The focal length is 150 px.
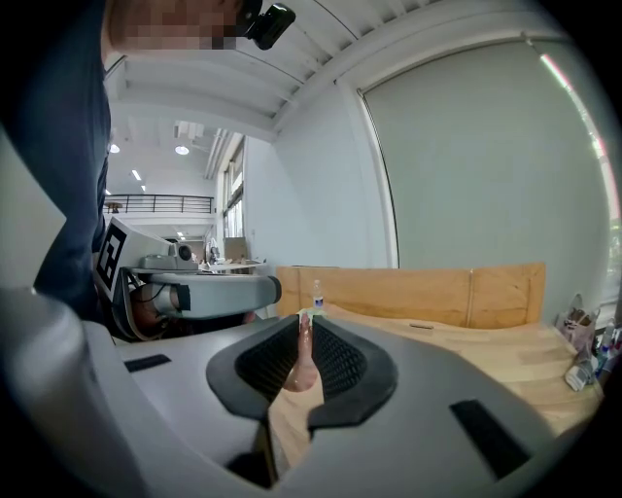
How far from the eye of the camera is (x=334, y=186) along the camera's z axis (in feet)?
3.60

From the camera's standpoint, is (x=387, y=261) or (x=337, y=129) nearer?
(x=387, y=261)

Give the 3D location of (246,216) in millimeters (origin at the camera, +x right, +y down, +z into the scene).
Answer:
(-1199, -561, 2622)

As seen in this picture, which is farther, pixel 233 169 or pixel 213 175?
pixel 213 175

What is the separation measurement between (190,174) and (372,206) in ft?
26.16

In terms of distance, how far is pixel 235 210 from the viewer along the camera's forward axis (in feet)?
13.77

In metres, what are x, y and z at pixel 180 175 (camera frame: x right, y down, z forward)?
(-5.834, -3.179, 4.959)

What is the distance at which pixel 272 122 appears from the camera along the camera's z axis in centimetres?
162.4

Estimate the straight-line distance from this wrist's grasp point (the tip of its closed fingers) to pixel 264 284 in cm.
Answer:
4.1

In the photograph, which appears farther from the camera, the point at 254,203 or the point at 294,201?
the point at 254,203

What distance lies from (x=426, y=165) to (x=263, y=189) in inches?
77.66

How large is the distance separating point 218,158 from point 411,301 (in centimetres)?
716.5

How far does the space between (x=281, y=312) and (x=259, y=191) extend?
179.9 cm

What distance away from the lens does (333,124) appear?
3.468 feet

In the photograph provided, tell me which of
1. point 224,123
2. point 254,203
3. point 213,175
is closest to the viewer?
point 224,123

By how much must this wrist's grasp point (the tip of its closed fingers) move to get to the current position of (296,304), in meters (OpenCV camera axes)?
(-0.118, 0.516, 1.254)

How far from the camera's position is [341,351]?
0.239ft

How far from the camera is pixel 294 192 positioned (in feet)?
4.86

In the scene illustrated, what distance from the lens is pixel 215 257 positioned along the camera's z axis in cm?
442.3

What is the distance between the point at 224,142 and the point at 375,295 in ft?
20.78

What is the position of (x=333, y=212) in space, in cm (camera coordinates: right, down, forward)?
(18.6, -26.1, 111.6)

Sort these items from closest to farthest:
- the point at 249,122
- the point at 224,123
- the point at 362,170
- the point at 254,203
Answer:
the point at 362,170 → the point at 224,123 → the point at 249,122 → the point at 254,203

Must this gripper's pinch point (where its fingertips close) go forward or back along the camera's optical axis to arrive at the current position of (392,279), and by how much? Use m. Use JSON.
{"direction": "forward", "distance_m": 0.650}

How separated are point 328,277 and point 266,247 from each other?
115.9 centimetres

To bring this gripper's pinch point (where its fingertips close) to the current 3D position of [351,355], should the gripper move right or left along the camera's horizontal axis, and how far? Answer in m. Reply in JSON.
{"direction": "right", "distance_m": 0.029}

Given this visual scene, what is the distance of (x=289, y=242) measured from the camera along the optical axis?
5.182ft

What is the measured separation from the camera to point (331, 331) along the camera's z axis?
0.08 metres
